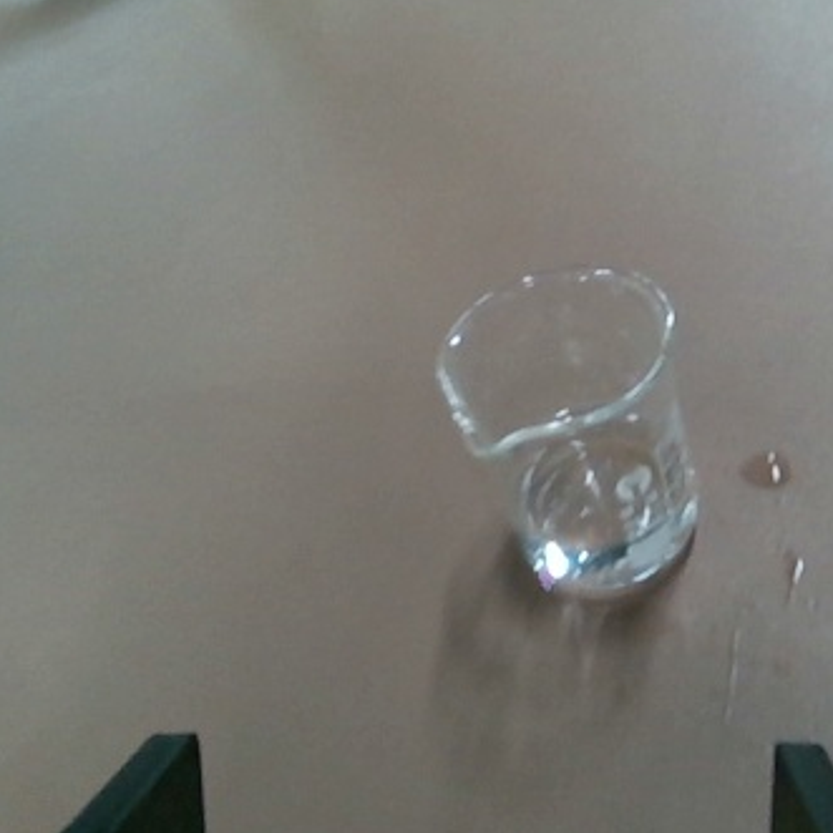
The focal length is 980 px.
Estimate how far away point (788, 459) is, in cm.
23.5
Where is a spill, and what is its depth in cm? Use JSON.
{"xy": [768, 471], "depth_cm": 23.4}
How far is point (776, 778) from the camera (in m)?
0.143
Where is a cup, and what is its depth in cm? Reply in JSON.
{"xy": [557, 363], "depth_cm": 27.6}
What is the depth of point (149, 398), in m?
0.307
